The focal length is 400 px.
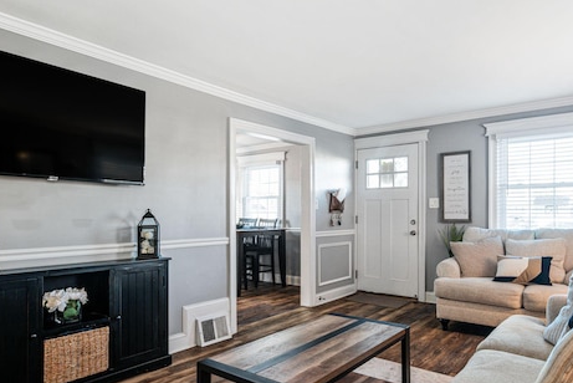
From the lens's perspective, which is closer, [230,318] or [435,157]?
[230,318]

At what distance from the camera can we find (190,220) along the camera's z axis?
11.9ft

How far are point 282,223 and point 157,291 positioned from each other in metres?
3.56

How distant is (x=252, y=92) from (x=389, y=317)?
9.23 ft

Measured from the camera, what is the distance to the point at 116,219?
10.2 ft

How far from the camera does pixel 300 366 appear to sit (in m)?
1.82

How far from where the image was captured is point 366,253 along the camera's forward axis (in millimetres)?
5684

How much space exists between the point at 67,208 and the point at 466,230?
400cm

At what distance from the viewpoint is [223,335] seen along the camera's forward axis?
3.71 m

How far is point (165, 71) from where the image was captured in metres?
3.46

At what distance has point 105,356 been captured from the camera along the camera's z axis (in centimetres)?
273

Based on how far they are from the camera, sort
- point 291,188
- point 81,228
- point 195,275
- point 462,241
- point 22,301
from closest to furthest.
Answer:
point 22,301, point 81,228, point 195,275, point 462,241, point 291,188

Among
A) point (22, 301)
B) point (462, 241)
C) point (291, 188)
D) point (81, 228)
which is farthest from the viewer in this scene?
point (291, 188)

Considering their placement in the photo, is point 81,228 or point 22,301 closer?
point 22,301

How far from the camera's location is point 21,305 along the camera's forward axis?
7.85ft

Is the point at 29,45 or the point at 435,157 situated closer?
the point at 29,45

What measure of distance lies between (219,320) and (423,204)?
2980 mm

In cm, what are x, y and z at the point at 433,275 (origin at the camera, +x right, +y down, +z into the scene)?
(189, 108, 503)

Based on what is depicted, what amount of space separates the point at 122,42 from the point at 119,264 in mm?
1575

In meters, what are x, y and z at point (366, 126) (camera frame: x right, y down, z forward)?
(1.13, -0.91, 5.61)

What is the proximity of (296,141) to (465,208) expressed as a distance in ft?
7.28

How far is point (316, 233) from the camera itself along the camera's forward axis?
5141 mm

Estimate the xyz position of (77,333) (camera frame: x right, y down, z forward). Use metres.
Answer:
(-1.33, 0.91, 2.61)
